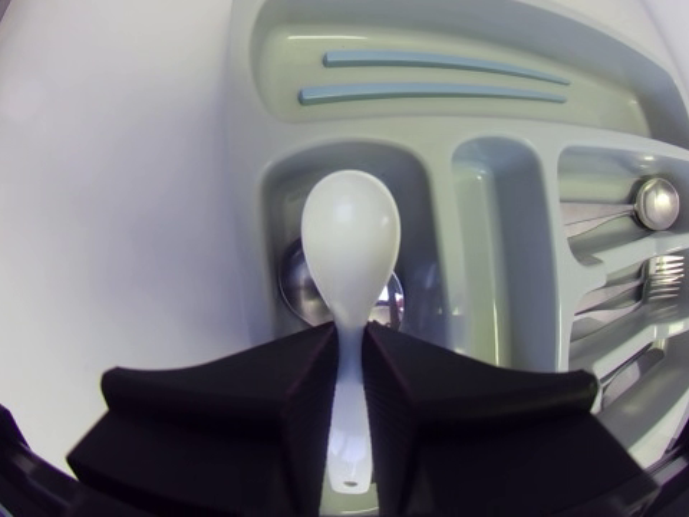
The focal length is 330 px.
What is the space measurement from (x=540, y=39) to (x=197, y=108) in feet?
0.665

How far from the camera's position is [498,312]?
14.0 centimetres

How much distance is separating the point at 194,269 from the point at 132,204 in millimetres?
43

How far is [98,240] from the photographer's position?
12.1 cm

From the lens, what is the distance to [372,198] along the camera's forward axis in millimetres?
100

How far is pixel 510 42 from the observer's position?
14.9 cm

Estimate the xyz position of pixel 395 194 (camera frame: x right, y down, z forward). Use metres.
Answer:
(0.020, -0.025, 0.123)

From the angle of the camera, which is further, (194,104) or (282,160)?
(194,104)

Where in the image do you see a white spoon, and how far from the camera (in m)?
(350,231), 0.099 m

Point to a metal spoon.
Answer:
(293, 280)

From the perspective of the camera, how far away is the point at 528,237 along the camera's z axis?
12.1 centimetres

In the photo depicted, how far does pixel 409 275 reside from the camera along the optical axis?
125mm

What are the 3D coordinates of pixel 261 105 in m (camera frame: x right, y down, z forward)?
(-0.029, -0.053, 0.103)

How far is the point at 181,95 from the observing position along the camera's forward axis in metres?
0.128

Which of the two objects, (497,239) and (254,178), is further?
(497,239)

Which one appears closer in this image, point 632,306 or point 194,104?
point 194,104

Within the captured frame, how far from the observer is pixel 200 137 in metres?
0.130

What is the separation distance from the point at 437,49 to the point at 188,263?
0.551 feet
